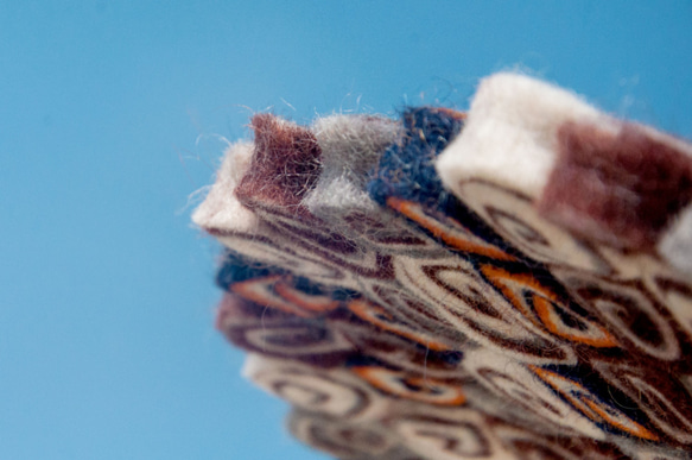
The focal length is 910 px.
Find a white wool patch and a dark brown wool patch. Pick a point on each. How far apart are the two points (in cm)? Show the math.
White wool patch: pixel (513, 133), depth ≈ 10.7 cm
Dark brown wool patch: pixel (279, 164), depth ≈ 14.2 cm
Offset across the image ≈ 3.0 cm
Depth offset = 14.2 − 10.7 = 3.5 cm
Straight-line distance = √(offset across the image² + depth offset²) = √(3.0² + 3.5²) = 4.6 cm
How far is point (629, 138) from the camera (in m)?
0.10
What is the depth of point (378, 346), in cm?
19.8
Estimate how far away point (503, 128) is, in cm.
10.7
